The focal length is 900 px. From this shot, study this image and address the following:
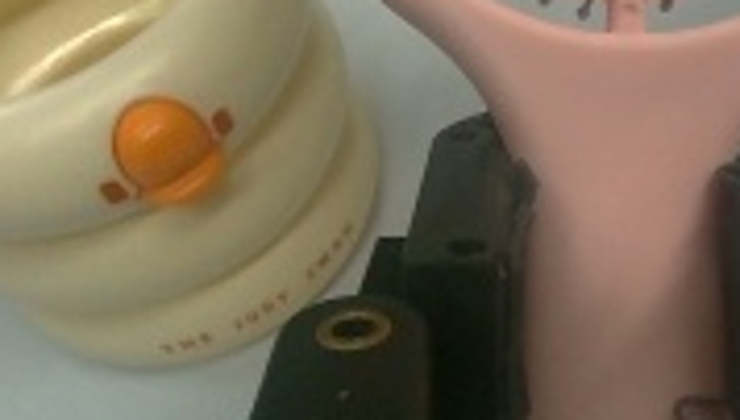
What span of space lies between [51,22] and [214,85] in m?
0.08

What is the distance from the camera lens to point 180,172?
0.559 feet

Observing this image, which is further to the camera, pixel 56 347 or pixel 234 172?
pixel 56 347

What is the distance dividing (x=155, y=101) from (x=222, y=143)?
16 millimetres

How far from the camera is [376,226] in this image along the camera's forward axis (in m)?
0.25

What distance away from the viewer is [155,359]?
227 mm

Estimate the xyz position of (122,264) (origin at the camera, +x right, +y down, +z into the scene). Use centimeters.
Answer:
(-4.9, 1.1, 19.3)

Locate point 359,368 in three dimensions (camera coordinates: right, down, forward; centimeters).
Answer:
(0.0, 1.2, 6.9)

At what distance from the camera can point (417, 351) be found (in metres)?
0.07

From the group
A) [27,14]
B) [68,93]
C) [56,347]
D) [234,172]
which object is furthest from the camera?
[56,347]

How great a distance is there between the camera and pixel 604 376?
0.09 m

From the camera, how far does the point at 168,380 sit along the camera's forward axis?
9.53 inches

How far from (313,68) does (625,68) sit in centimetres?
13.1

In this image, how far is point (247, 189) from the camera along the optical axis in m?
0.19

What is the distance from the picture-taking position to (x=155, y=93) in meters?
0.16

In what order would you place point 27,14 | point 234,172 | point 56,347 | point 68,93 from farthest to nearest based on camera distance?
point 56,347
point 27,14
point 234,172
point 68,93

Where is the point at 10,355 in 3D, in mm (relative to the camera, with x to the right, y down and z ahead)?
(-92, 38, 256)

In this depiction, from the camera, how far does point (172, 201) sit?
17.3cm

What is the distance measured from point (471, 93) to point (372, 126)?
38 mm

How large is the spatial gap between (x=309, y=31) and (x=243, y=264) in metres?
0.05

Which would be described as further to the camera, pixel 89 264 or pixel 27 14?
pixel 27 14

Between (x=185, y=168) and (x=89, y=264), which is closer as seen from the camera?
(x=185, y=168)
